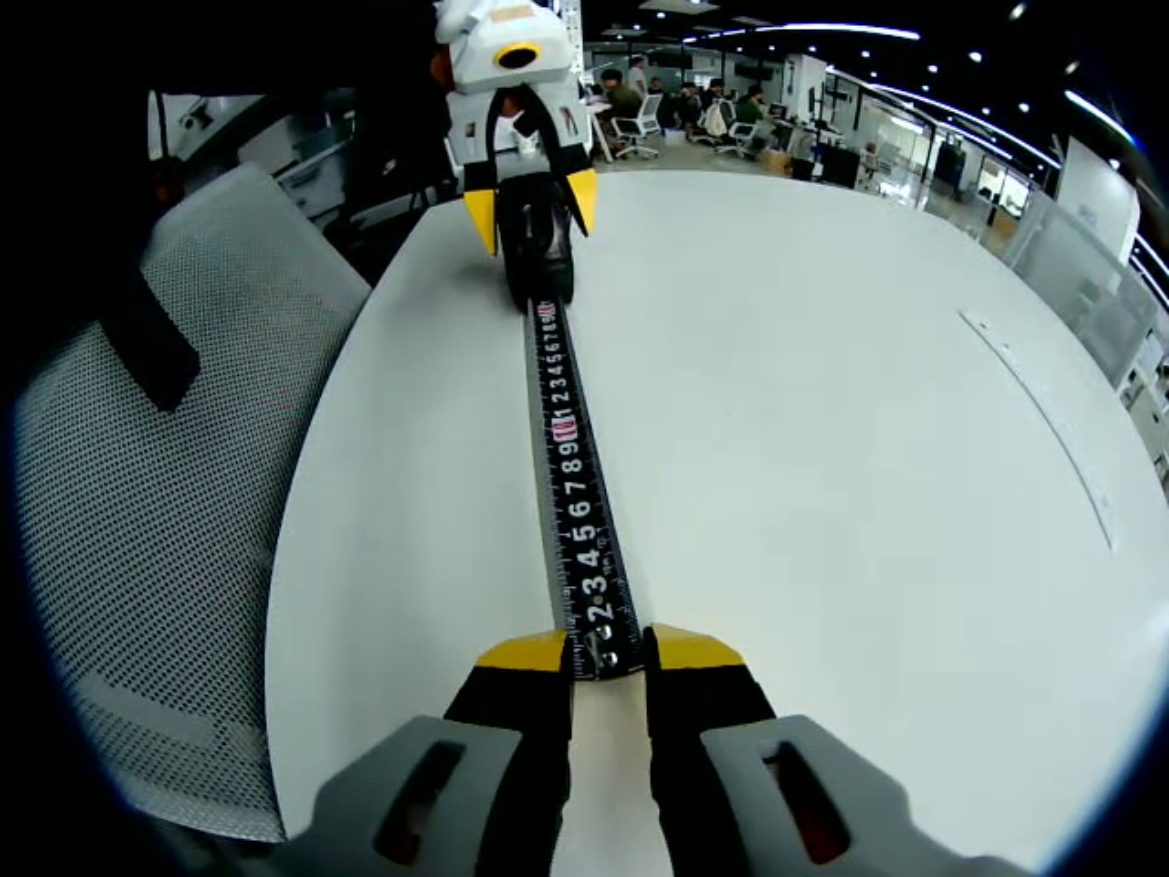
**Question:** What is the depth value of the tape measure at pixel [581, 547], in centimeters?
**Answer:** 13 centimeters

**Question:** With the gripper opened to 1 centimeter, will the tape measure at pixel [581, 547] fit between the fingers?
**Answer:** no

